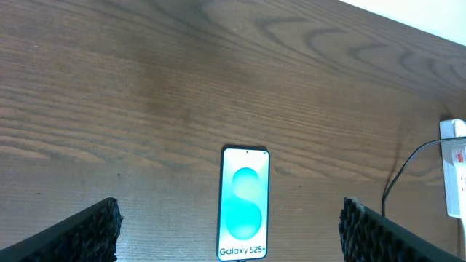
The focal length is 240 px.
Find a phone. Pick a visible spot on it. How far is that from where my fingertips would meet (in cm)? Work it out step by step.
Where the fingertips would meet: at (232, 214), depth ≈ 9.5 cm
Phone: at (245, 167), depth ≈ 34.9 cm
Ahead = object depth - fingertip depth = 34.9 - 9.5 = 25.4 cm
Right of the fingertips ≈ 1.5 cm
Down from the fingertips ≈ 1.9 cm
Distance = √(ahead² + right² + down²) = √(25.4² + 1.5² + 1.9²) = 25.5 cm
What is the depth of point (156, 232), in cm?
30.5
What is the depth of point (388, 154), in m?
0.457
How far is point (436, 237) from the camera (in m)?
0.470
